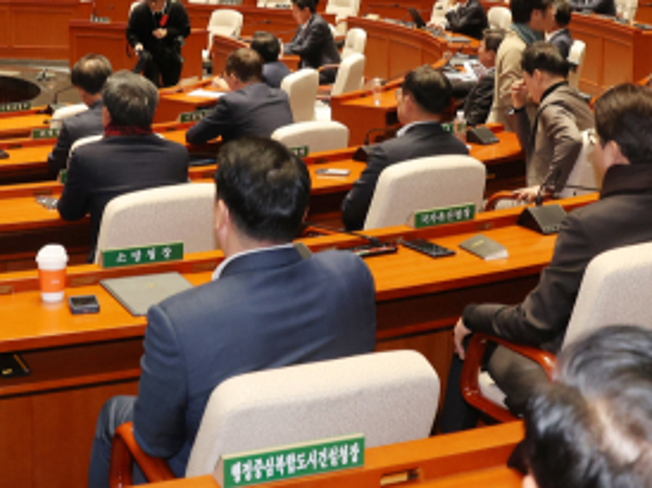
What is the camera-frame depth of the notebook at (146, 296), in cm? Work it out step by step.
Edges: (110, 293), (193, 285)
Real span across the line of sight ~ 20.5 cm
Apparent span = sqrt((193 - 110)**2 + (293 - 285)**2) = 83 px
Focal length ~ 1140 px
Depth = focal length * real span / apparent span = 1140 * 20.5 / 83 = 281.6 cm
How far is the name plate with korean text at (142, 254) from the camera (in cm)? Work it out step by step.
Edges: (101, 259), (184, 250)
Real span across the line of sight ~ 22.5 cm
Apparent span = sqrt((184 - 101)**2 + (259 - 250)**2) = 83 px
Depth = focal length * real span / apparent span = 1140 * 22.5 / 83 = 309.0 cm
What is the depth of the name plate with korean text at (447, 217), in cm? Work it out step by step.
Edges: (409, 221), (476, 210)
Real span across the line of sight ~ 20.0 cm
Apparent span = sqrt((476 - 409)**2 + (221 - 210)**2) = 68 px
Depth = focal length * real span / apparent span = 1140 * 20.0 / 68 = 335.3 cm
